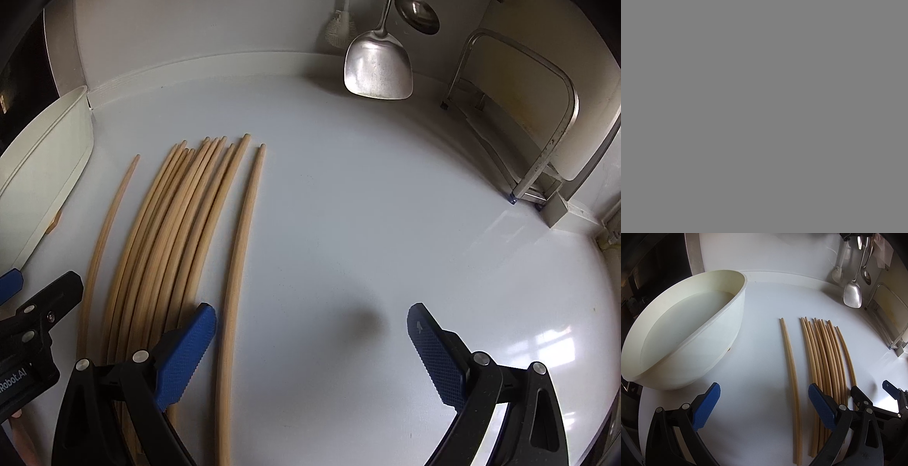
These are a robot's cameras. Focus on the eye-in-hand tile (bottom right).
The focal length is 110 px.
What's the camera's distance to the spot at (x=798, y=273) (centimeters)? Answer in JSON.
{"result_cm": 29.0}

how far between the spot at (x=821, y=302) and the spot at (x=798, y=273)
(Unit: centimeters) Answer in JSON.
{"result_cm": 13.6}

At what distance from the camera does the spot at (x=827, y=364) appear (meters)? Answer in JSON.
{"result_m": 0.146}

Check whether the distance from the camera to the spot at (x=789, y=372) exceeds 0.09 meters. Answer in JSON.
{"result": true}

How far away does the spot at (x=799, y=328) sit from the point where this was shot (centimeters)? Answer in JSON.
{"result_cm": 19.5}

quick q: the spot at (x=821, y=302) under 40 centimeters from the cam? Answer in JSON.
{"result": true}

